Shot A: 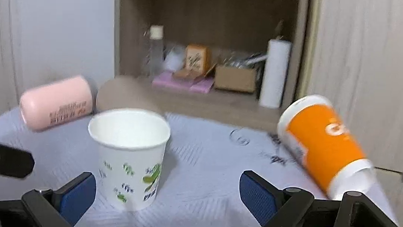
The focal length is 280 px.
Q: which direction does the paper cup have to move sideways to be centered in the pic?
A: right
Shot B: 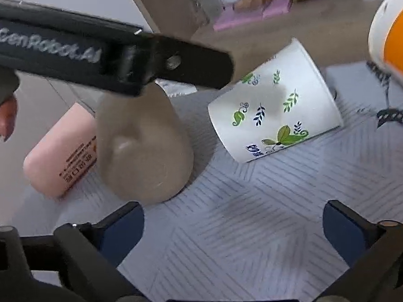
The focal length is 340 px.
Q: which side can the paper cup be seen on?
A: right
